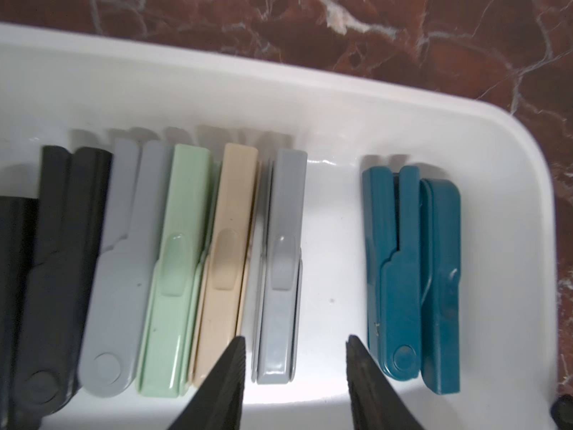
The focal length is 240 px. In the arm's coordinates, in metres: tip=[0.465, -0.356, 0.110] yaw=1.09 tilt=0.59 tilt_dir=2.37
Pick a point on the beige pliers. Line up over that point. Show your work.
Beige pliers: pixel (226, 260)
Spot straight below the gripper: (278, 309)
Offset right in the picture ≈ -0.031 m
Offset up in the picture ≈ 0.029 m
Picture right, in the arm's axes = (cos(yaw), sin(yaw)) = (cos(1.09), sin(1.09)) = (0.462, 0.887)
Picture up, in the arm's axes = (-sin(yaw), cos(yaw)) = (-0.887, 0.462)
Move = offset right · picture right + offset up · picture up = -0.031 · (0.462, 0.887) + 0.029 · (-0.887, 0.462) = (-0.040, -0.014) m
New position = tip + move = (0.465, -0.356) + (-0.040, -0.014) = (0.425, -0.370) m
Length of the move = √((-0.040)² + (-0.014)²) = 0.042 m
Lined up already (within 0.02 m)? 0.042 ≥ 0.02, so no
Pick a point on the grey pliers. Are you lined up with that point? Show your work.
Grey pliers: pixel (281, 260)
Spot straight below the gripper: (278, 309)
Offset right in the picture ≈ 0.002 m
Offset up in the picture ≈ 0.029 m
Picture right, in the arm's axes = (cos(yaw), sin(yaw)) = (cos(1.09), sin(1.09)) = (0.462, 0.887)
Picture up, in the arm's axes = (-sin(yaw), cos(yaw)) = (-0.887, 0.462)
Move = offset right · picture right + offset up · picture up = 0.002 · (0.462, 0.887) + 0.029 · (-0.887, 0.462) = (-0.025, 0.015) m
New position = tip + move = (0.465, -0.356) + (-0.025, 0.015) = (0.440, -0.341) m
Length of the move = √((-0.025)² + 0.015²) = 0.029 m
Lined up (within 0.02 m)? 0.029 ≥ 0.02, so no
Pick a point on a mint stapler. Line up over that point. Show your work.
Mint stapler: pixel (176, 260)
Spot straight below the gripper: (278, 309)
Offset right in the picture ≈ -0.060 m
Offset up in the picture ≈ 0.030 m
Picture right, in the arm's axes = (cos(yaw), sin(yaw)) = (cos(1.09), sin(1.09)) = (0.462, 0.887)
Picture up, in the arm's axes = (-sin(yaw), cos(yaw)) = (-0.887, 0.462)
Move = offset right · picture right + offset up · picture up = -0.060 · (0.462, 0.887) + 0.030 · (-0.887, 0.462) = (-0.054, -0.039) m
New position = tip + move = (0.465, -0.356) + (-0.054, -0.039) = (0.411, -0.395) m
Length of the move = √((-0.054)² + (-0.039)²) = 0.067 m
Lined up already (within 0.02 m)? 0.067 ≥ 0.02, so no
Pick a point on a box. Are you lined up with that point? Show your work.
Box: pixel (436, 107)
Spot straight below the gripper: (278, 309)
Offset right in the picture ≈ 0.088 m
Offset up in the picture ≈ 0.111 m
Picture right, in the arm's axes = (cos(yaw), sin(yaw)) = (cos(1.09), sin(1.09)) = (0.462, 0.887)
Picture up, in the arm's axes = (-sin(yaw), cos(yaw)) = (-0.887, 0.462)
Move = offset right · picture right + offset up · picture up = 0.088 · (0.462, 0.887) + 0.111 · (-0.887, 0.462) = (-0.058, 0.129) m
New position = tip + move = (0.465, -0.356) + (-0.058, 0.129) = (0.407, -0.227) m
Length of the move = √((-0.058)² + 0.129²) = 0.141 m
Lined up (within 0.02 m)? 0.141 ≥ 0.02, so no
